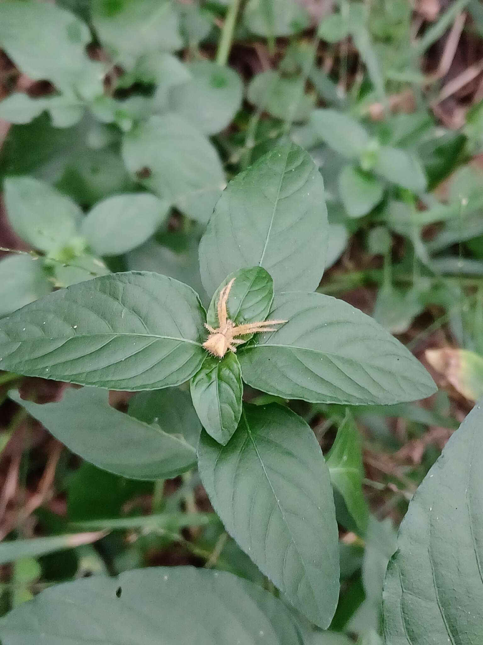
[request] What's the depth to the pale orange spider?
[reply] 6.2 inches
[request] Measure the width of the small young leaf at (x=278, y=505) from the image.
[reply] 1.0 inches
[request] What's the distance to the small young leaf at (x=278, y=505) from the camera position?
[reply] 5.9 inches
